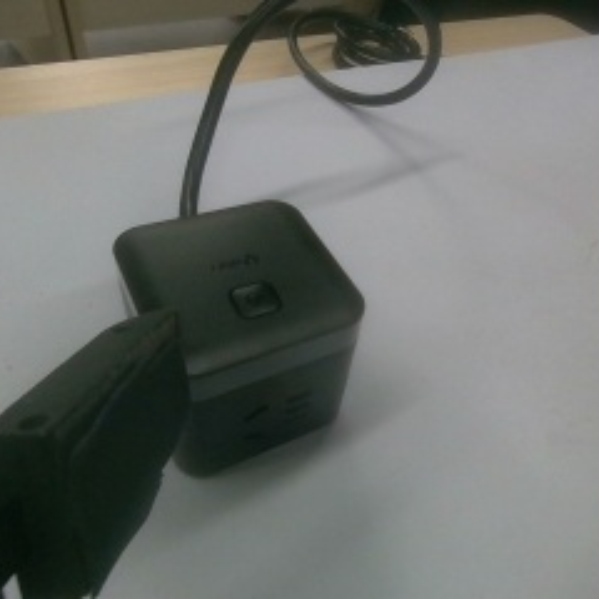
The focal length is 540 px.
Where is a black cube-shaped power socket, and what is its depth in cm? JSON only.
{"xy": [235, 265], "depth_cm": 15.9}
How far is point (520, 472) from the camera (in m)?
0.193
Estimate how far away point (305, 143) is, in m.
0.315
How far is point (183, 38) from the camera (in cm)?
149.5
